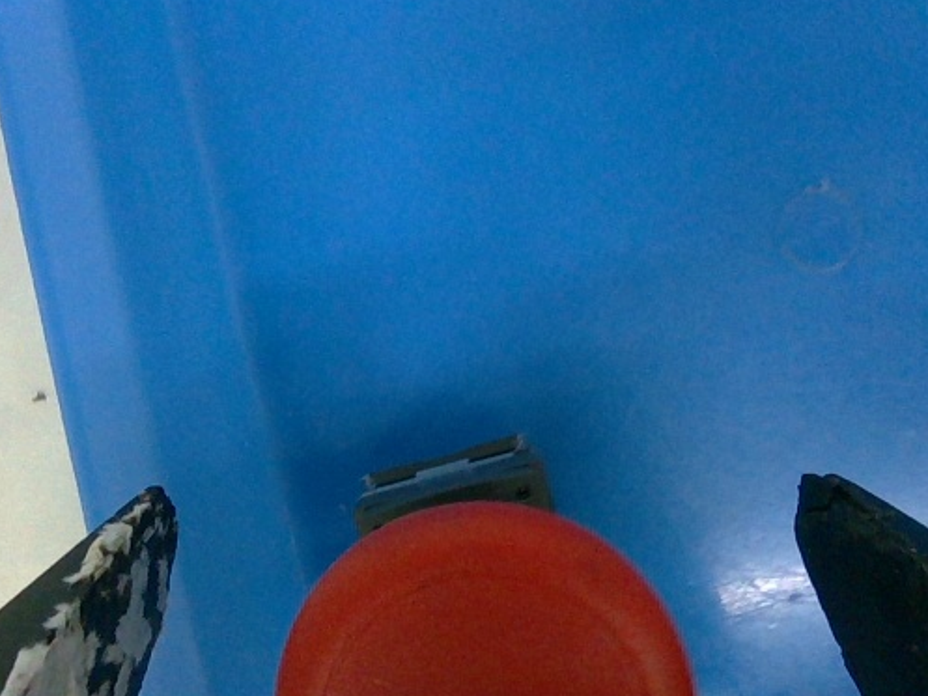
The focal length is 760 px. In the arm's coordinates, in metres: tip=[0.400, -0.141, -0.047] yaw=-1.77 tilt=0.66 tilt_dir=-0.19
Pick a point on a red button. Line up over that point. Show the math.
Red button: pixel (488, 642)
Going straight down, the gripper lands at: (493, 511)
Offset right in the picture: about -0.002 m
Offset up in the picture: about -0.009 m
Picture right, in the arm's axes = (cos(yaw), sin(yaw)) = (cos(-1.77), sin(-1.77)) = (-0.198, -0.980)
Picture up, in the arm's axes = (-sin(yaw), cos(yaw)) = (0.980, -0.198)
Move = offset right * picture right + offset up * picture up = -0.002 * (-0.198, -0.980) + (-0.009) * (0.980, -0.198) = (-0.008, 0.004) m
Target = tip + move = (0.400, -0.141) + (-0.008, 0.004) = (0.392, -0.137) m
Length of the move = sqrt((-0.008)^2 + 0.004^2) = 0.009 m
Lined up before moving (within 0.02 m)? 0.009 < 0.02, so yes
